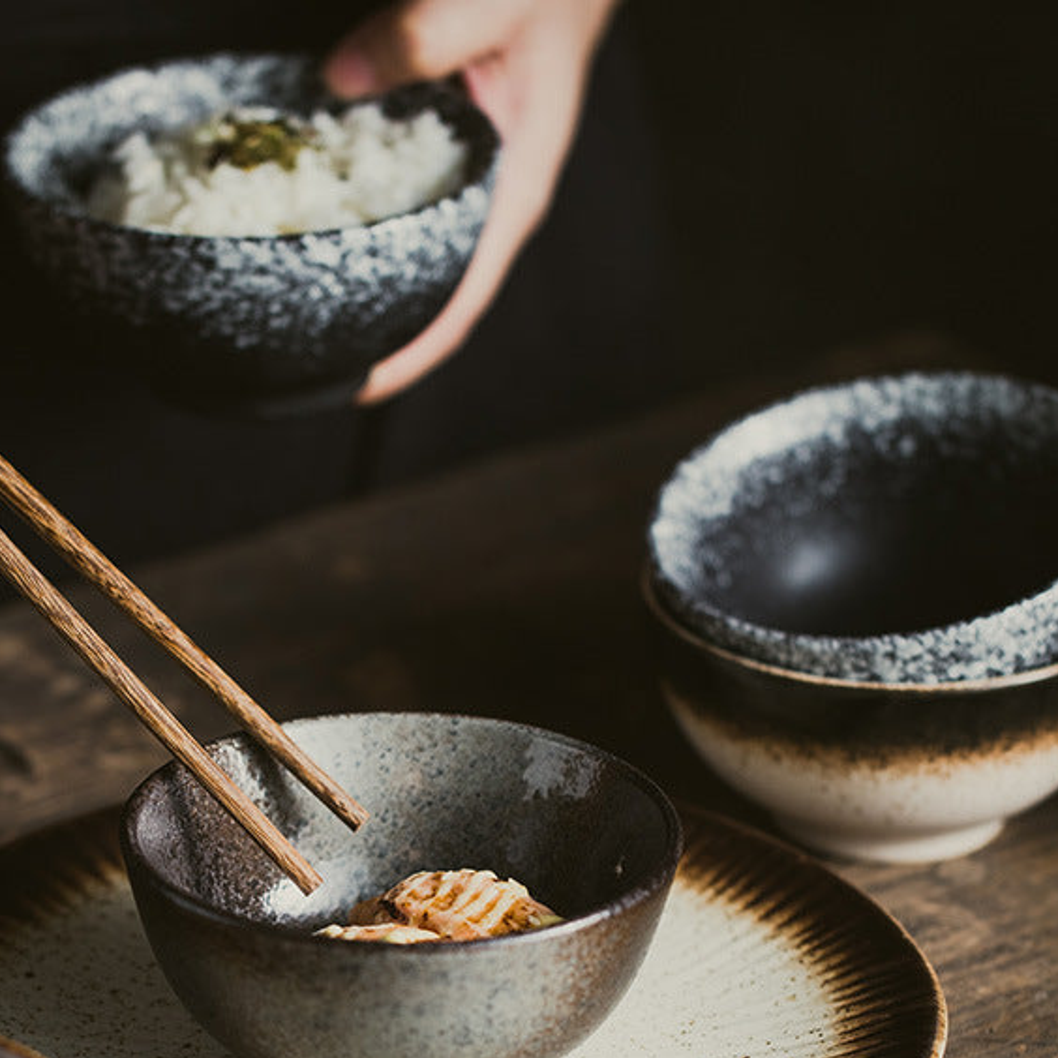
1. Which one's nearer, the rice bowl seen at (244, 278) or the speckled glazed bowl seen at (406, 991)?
the speckled glazed bowl
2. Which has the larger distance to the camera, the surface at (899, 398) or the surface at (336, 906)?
the surface at (899, 398)
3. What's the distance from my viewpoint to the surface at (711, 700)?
approximately 0.724 m
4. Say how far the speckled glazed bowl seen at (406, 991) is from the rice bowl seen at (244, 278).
approximately 0.247 m
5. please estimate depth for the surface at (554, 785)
approximately 0.674 m
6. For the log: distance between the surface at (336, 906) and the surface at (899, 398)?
approximately 0.227 m
